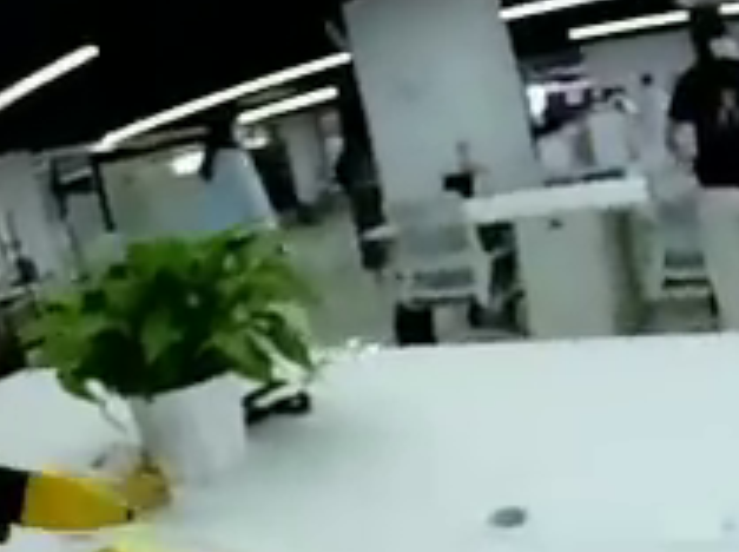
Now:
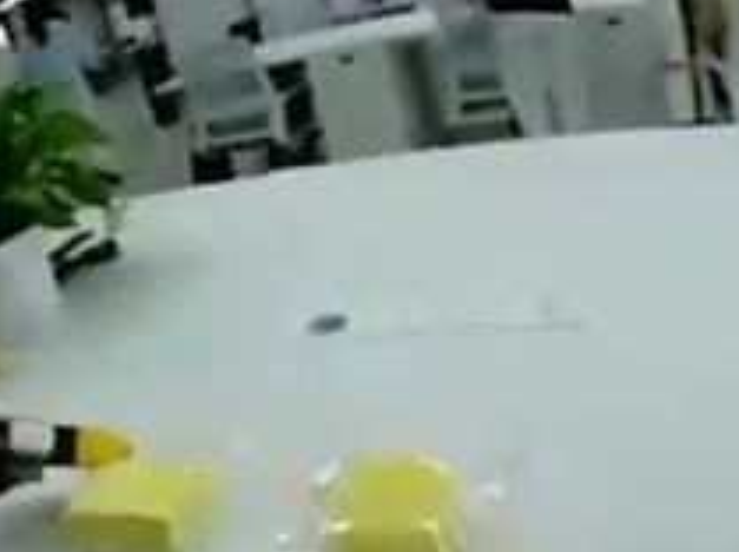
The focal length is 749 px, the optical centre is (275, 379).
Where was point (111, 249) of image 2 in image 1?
[303, 402]
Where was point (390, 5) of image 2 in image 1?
[601, 168]
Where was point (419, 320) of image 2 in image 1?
[599, 525]
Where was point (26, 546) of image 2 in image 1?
out of view
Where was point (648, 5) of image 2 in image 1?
out of view
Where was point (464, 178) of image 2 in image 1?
[661, 371]
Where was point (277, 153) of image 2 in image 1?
[478, 313]
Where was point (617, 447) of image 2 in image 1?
out of view
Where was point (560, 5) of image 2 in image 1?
out of view
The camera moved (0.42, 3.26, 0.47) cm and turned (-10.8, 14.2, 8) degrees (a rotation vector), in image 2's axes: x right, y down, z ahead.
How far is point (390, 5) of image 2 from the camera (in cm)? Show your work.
Same point in image 1: (601, 168)
Lens distortion: too large to triangulate
Estimated depth ≈ 536.7 cm
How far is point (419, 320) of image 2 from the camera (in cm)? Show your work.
Same point in image 1: (599, 525)
Lens distortion: too large to triangulate
Estimated depth ≈ 69.1 cm
